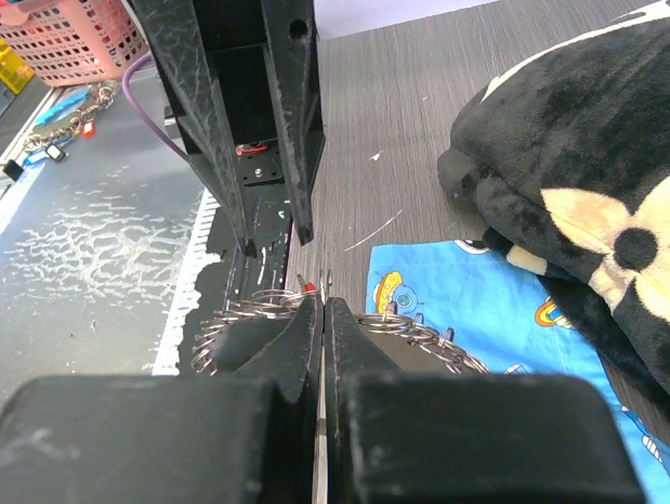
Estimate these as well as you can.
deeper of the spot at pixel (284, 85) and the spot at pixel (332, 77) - The spot at pixel (332, 77)
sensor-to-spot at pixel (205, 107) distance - 16 cm
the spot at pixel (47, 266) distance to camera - 56 cm
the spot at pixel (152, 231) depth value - 55 cm
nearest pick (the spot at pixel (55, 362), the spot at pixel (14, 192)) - The spot at pixel (55, 362)
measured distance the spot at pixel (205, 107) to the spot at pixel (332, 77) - 55 cm
